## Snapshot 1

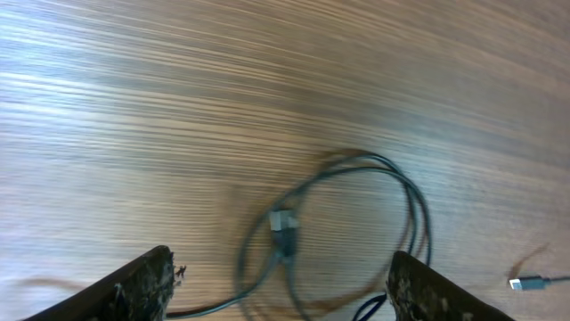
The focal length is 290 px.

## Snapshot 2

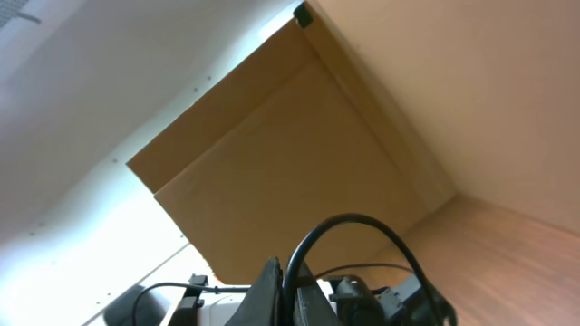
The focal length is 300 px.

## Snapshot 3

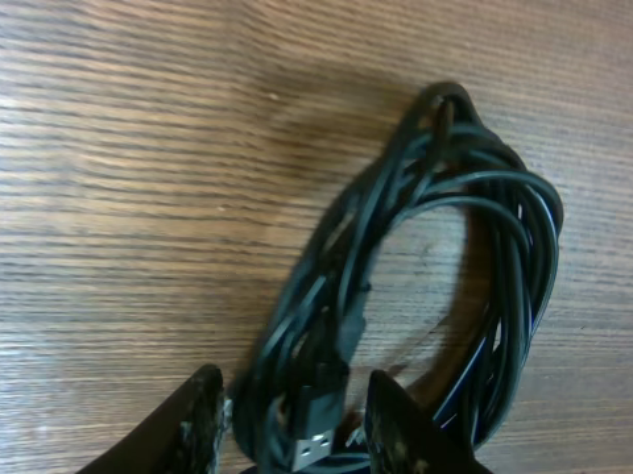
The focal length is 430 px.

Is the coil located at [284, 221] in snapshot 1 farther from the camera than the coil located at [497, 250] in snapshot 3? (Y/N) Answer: Y
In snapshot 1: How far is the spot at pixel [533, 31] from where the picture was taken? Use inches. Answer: 8 inches
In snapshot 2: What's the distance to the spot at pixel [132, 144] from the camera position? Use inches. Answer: 91 inches
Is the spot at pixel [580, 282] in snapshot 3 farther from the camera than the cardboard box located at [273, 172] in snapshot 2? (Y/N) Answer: N
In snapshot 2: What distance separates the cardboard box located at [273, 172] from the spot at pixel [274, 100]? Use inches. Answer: 9 inches
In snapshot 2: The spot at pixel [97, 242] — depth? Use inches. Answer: 95 inches
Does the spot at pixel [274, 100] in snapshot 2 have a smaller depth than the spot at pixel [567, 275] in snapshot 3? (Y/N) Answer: N
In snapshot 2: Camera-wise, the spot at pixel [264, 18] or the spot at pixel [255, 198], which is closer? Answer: the spot at pixel [255, 198]
